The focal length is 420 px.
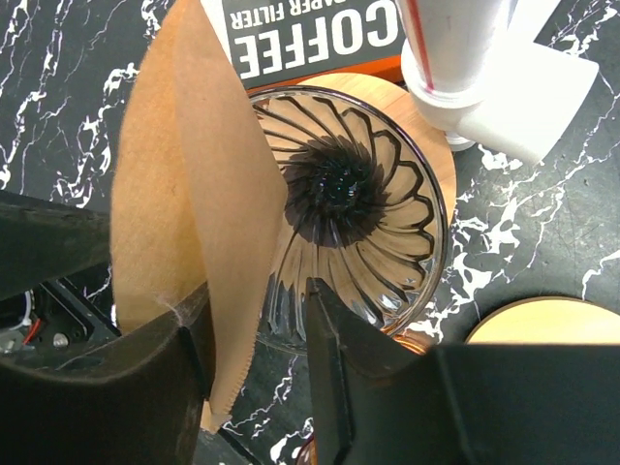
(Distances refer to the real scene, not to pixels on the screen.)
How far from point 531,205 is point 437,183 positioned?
180 mm

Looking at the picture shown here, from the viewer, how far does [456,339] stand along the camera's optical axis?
31.0 centimetres

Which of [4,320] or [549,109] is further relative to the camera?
[4,320]

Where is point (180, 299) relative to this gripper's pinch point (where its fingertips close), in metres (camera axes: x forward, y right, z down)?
(-0.028, -0.020, 0.000)

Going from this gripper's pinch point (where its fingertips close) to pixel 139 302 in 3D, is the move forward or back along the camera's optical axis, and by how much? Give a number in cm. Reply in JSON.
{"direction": "back", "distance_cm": 3.2}

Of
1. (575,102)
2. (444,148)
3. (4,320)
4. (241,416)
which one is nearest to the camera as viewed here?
(575,102)

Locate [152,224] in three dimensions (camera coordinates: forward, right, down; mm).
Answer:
(110, -42, -2)

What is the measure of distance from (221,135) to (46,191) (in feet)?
1.319

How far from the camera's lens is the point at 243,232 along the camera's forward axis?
131mm

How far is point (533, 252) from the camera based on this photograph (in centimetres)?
29.1

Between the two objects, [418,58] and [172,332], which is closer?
[172,332]

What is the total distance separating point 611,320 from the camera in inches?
10.14

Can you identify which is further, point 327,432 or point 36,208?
point 36,208

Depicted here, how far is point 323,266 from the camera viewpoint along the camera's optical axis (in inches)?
8.59

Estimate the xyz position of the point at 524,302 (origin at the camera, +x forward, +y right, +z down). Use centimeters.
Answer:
(27.5, 13.6, 4.5)

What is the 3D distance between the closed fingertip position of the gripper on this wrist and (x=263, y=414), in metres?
0.259

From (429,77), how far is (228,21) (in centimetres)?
20.9

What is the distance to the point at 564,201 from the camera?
28.4 centimetres

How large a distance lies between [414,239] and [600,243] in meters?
0.185

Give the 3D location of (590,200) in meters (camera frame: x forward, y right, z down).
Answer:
(0.279, 0.179, -0.021)

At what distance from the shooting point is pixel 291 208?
0.737ft

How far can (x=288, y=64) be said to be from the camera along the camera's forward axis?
283mm

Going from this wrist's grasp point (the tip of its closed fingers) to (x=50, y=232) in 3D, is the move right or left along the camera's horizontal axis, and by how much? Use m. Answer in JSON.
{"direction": "left", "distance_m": 0.069}

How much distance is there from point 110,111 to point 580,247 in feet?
1.328

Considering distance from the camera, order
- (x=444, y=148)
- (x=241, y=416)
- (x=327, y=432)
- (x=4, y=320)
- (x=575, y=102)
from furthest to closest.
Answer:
1. (x=4, y=320)
2. (x=241, y=416)
3. (x=444, y=148)
4. (x=575, y=102)
5. (x=327, y=432)

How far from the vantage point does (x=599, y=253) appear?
280 mm

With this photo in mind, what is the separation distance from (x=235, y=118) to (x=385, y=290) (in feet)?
0.315
